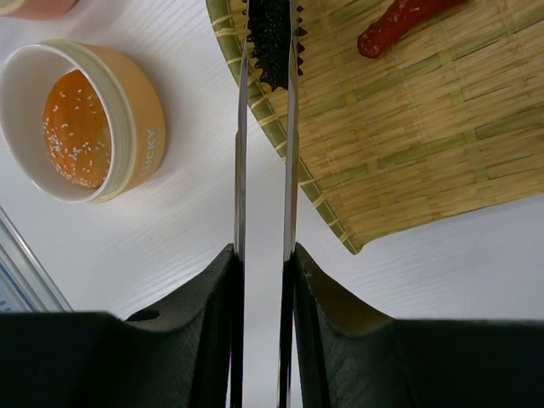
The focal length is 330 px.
Given the woven tray at [408, 153] and pixel [389, 255], return the one farther from the camera. pixel [389, 255]
How far from the camera would you say pixel [274, 274] is, in mm? Leave out the unit. 275
Need to know if the orange bowl at [136, 110] is further from the camera than pixel [503, 65]. Yes or no? yes
is pixel [255, 318] behind pixel [450, 304] depth-wise
Yes or no? yes
Along the viewing direction, how far away is pixel [35, 385], in mm? Leave out the unit. 30
What's the distance to pixel [234, 45] from the camera position, in mm? Leave out the unit. 192
